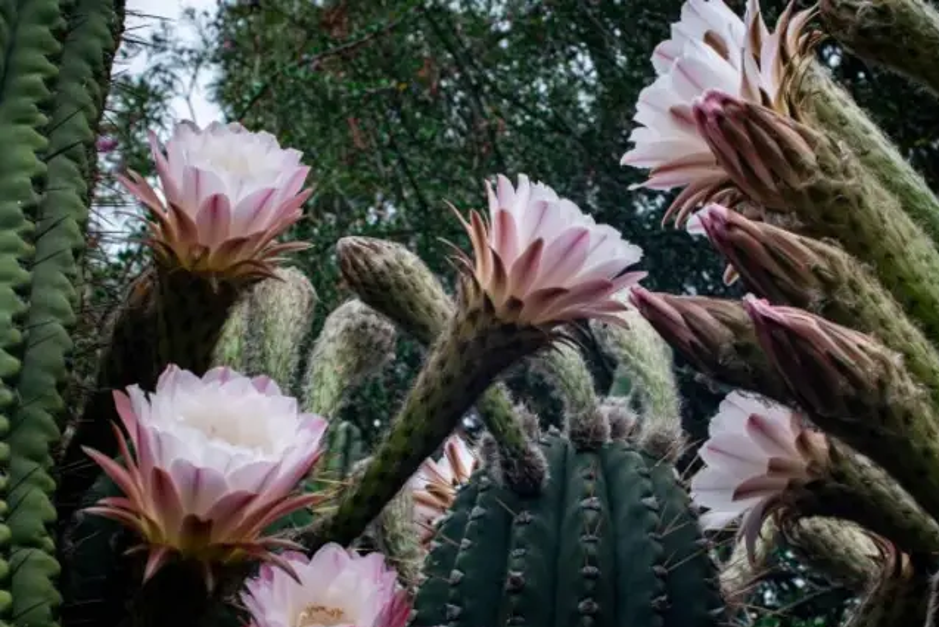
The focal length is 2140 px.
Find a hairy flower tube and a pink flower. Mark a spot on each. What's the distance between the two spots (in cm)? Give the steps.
Hairy flower tube: at (494, 326), depth ~ 97.3 cm
Pink flower: at (208, 465), depth ~ 85.6 cm
Difference in the image plane ~ 12.4 cm
Depth difference = 97.3 - 85.6 = 11.7 cm
Distance = sqrt(difference in the image plane**2 + depth difference**2) = sqrt(12.4**2 + 11.7**2) = 17.0 cm
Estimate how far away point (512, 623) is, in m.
0.984
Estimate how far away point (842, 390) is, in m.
0.833
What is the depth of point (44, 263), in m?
0.927
